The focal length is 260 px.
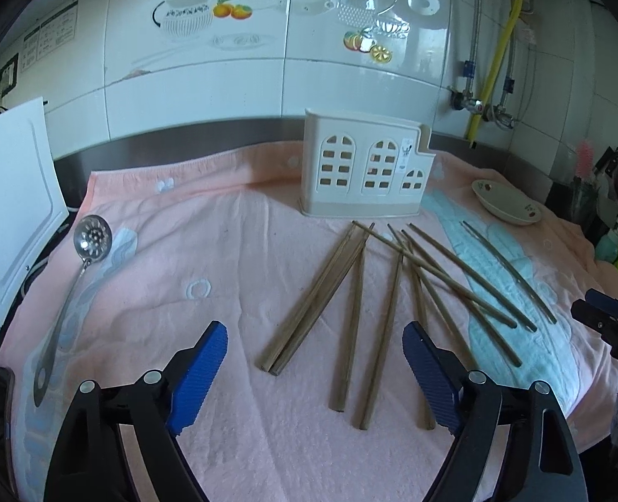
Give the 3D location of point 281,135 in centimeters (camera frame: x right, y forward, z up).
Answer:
(-4.8, 40.3, 19.8)

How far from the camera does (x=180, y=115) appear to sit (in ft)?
1.17

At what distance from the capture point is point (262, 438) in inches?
5.33

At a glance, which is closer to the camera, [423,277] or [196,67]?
[423,277]

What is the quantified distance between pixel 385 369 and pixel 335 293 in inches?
3.52

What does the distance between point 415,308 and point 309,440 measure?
0.530 feet

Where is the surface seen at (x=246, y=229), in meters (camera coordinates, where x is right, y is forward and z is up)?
(-0.080, 0.320, 0.028)

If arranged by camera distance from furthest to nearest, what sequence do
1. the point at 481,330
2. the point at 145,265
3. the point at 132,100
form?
the point at 132,100, the point at 145,265, the point at 481,330

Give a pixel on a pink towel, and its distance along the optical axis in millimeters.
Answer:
[213, 254], 277 millimeters

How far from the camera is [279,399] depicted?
0.16 meters

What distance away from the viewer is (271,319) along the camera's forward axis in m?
0.22

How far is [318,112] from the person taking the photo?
277 millimetres

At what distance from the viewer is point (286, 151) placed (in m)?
0.41

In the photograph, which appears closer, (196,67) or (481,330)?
(481,330)

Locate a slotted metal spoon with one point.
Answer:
(91, 239)

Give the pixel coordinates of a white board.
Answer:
[14, 204]

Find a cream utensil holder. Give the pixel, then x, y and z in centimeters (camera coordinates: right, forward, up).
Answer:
(365, 177), at (7.5, 32.7, 9.9)

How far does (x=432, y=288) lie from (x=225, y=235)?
0.819 ft

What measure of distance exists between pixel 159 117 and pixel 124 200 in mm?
157

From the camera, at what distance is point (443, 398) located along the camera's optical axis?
6.5cm

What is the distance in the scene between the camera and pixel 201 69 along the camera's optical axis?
315mm
